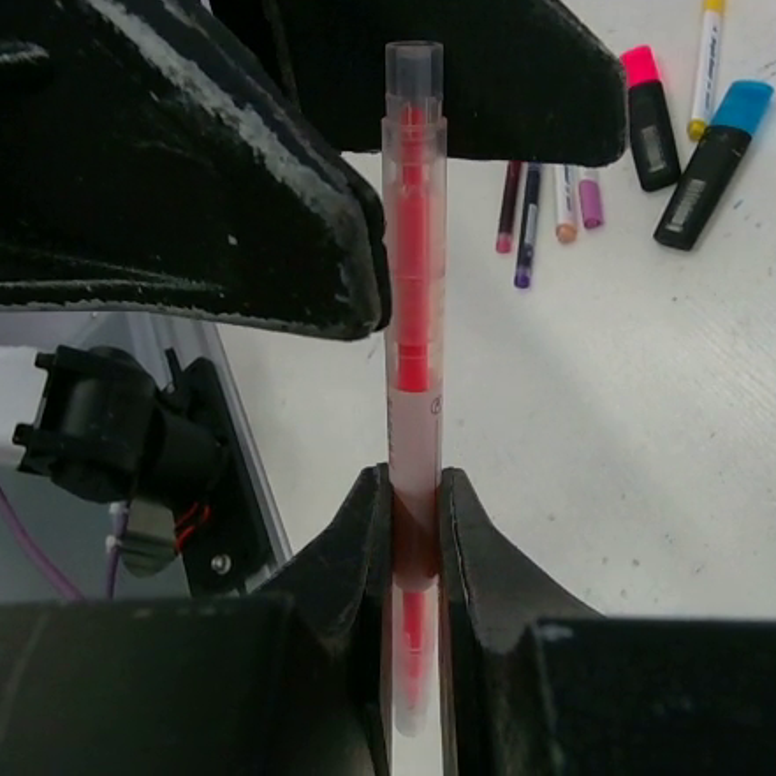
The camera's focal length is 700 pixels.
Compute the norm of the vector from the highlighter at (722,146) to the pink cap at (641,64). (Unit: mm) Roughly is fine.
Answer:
92
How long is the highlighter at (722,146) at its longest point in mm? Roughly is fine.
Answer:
107
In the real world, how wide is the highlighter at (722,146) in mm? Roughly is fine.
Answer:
25
